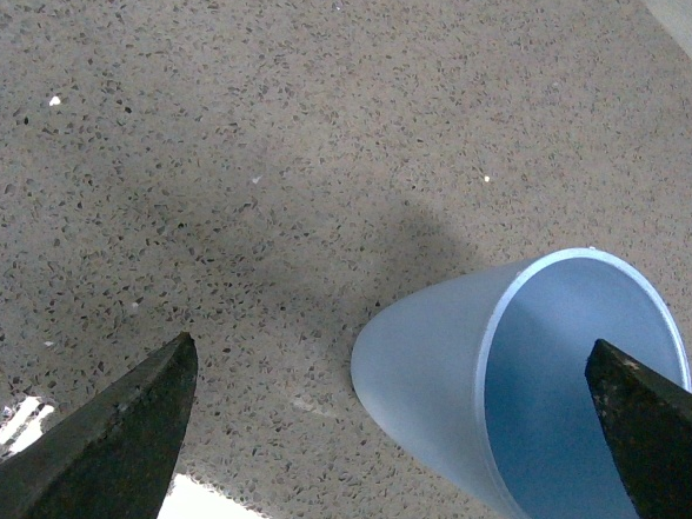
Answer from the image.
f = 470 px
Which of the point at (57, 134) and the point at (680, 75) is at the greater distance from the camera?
the point at (680, 75)

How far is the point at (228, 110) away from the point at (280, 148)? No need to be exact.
3 centimeters

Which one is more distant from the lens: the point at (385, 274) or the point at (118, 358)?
the point at (385, 274)

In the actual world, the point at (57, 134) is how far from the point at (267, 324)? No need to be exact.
11 centimeters

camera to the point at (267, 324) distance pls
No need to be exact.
19 centimeters

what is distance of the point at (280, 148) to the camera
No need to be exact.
21 centimeters

